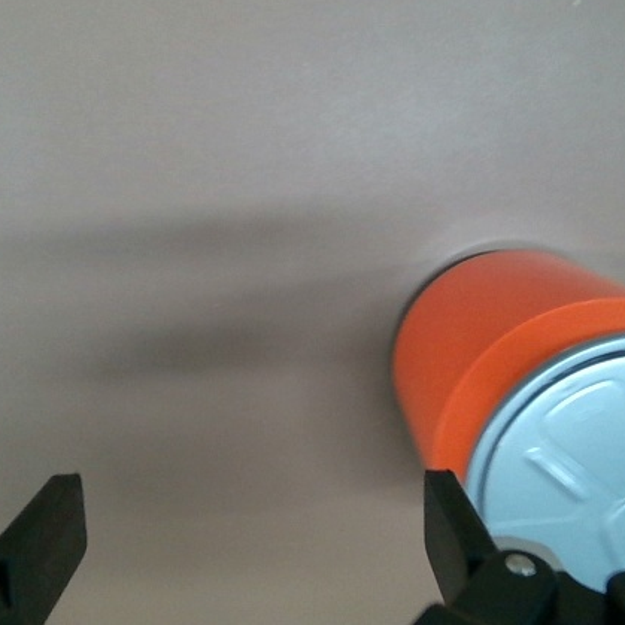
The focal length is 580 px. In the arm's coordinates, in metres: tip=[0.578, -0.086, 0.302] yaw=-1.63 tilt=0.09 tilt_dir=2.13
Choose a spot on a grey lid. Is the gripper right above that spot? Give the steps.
Grey lid: at (622, 460)
Spot straight below the gripper: (302, 280)
Gap right in the picture ≈ 0.158 m
Gap up in the picture ≈ -0.048 m
Picture right, in the arm's axes = (cos(yaw), sin(yaw)) = (cos(-1.63), sin(-1.63)) = (-0.059, -0.998)
Picture up, in the arm's axes = (-sin(yaw), cos(yaw)) = (0.998, -0.059)
Move = gap right × picture right + gap up × picture up = 0.158 × (-0.059, -0.998) + (-0.048) × (0.998, -0.059) = (-0.057, -0.155) m
Target = tip + move = (0.578, -0.086) + (-0.057, -0.155) = (0.521, -0.241) m
Distance to move = √((-0.057)² + (-0.155)²) = 0.165 m
Lined up (within 0.02 m)? 0.165 ≥ 0.02, so no
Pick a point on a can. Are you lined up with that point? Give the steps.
Can: at (595, 415)
Spot straight below the gripper: (302, 280)
Gap right in the picture ≈ 0.145 m
Gap up in the picture ≈ -0.025 m
Picture right, in the arm's axes = (cos(yaw), sin(yaw)) = (cos(-1.63), sin(-1.63)) = (-0.059, -0.998)
Picture up, in the arm's axes = (-sin(yaw), cos(yaw)) = (0.998, -0.059)
Move = gap right × picture right + gap up × picture up = 0.145 × (-0.059, -0.998) + (-0.025) × (0.998, -0.059) = (-0.034, -0.143) m
Target = tip + move = (0.578, -0.086) + (-0.034, -0.143) = (0.544, -0.229) m
Distance to move = √((-0.034)² + (-0.143)²) = 0.147 m
Lined up (within 0.02 m)? 0.147 ≥ 0.02, so no
